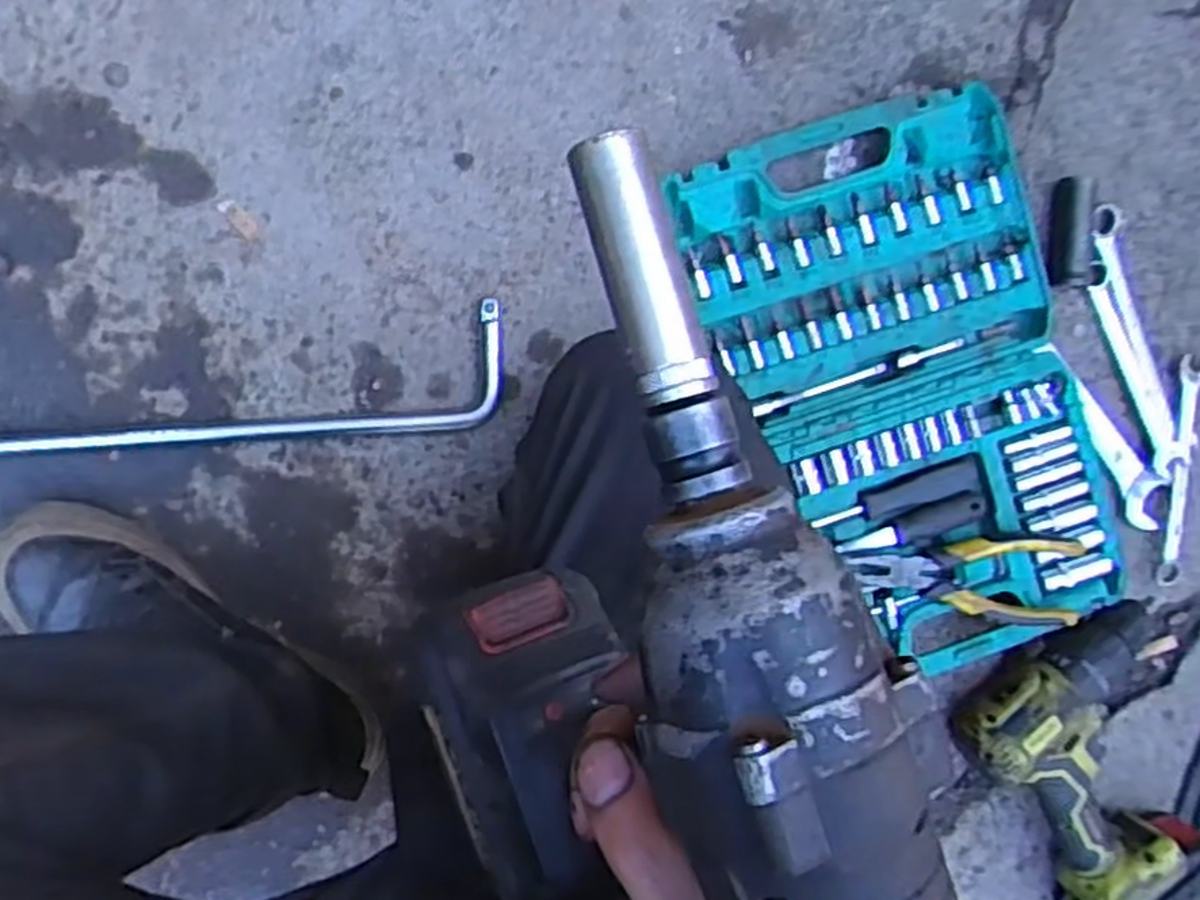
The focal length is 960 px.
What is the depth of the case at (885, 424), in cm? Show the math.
Opposite edges: (825, 117), (985, 658)
Physical size ~ 39.3 cm
Apparent size = sqrt((985 - 825)**2 + (658 - 117)**2) = 564 px
Distance = focal length * physical size / apparent size = 960 * 39.3 / 564 = 66.9 cm
